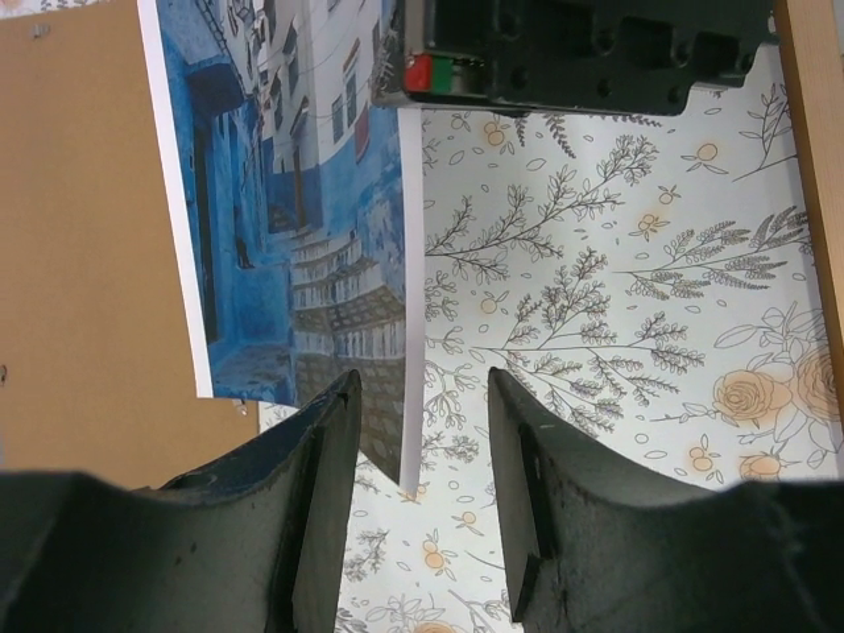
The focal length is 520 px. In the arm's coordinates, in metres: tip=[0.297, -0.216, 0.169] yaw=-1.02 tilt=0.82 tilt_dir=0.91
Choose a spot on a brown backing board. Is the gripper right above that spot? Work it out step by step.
Brown backing board: at (98, 396)
Going straight down, the gripper lands at: (422, 386)
Error right in the picture ≈ -0.355 m
Error up in the picture ≈ -0.078 m
Picture right, in the arm's axes = (cos(yaw), sin(yaw)) = (cos(-1.02), sin(-1.02)) = (0.523, -0.852)
Picture up, in the arm's axes = (-sin(yaw), cos(yaw)) = (0.852, 0.523)
Move = error right × picture right + error up × picture up = -0.355 × (0.523, -0.852) + (-0.078) × (0.852, 0.523) = (-0.252, 0.262) m
Goal = tip + move = (0.297, -0.216) + (-0.252, 0.262) = (0.045, 0.046) m
Length of the move = √((-0.252)² + 0.262²) = 0.364 m
Lined up (within 0.02 m)? 0.364 ≥ 0.02, so no
